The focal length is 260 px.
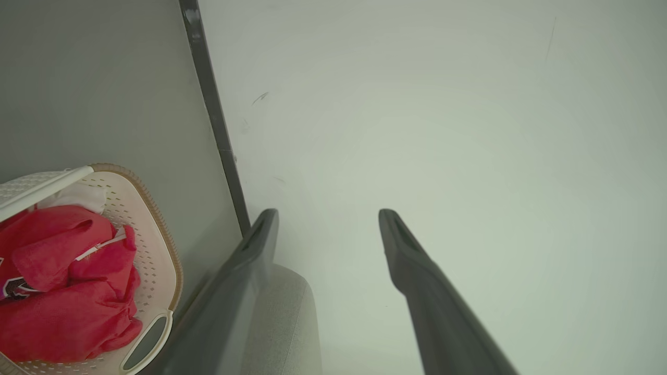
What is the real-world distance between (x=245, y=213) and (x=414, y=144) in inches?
25.61

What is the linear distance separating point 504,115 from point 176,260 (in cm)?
83.0

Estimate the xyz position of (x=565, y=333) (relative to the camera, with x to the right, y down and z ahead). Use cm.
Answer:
(100.5, 59.0, 102.9)

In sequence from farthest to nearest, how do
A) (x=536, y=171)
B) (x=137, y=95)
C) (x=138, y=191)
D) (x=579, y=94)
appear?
(x=536, y=171) → (x=579, y=94) → (x=137, y=95) → (x=138, y=191)

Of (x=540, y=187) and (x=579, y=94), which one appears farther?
(x=540, y=187)

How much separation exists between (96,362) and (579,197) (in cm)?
117.4

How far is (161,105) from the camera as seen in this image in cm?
57.6

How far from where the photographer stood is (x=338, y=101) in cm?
69.3

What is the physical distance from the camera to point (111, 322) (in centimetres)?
35.4

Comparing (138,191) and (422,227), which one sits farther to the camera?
(422,227)

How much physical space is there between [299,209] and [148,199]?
0.553 m

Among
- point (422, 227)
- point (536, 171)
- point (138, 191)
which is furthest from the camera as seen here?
point (422, 227)

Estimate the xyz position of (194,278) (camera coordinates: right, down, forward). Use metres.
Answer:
(-0.418, 0.243, 0.743)

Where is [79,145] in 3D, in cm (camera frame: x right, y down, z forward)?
(-43.5, -9.0, 40.9)

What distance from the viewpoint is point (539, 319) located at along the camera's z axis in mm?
1004

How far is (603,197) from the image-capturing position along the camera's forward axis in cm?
70.3

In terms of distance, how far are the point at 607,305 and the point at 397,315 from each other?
829 millimetres

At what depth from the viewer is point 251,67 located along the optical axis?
672 millimetres

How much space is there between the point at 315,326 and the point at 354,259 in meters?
0.311

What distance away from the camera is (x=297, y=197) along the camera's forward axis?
2.879 feet

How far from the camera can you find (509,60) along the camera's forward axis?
23.11 inches

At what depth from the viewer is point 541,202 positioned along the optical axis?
0.743m

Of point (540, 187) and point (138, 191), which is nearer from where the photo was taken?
point (138, 191)
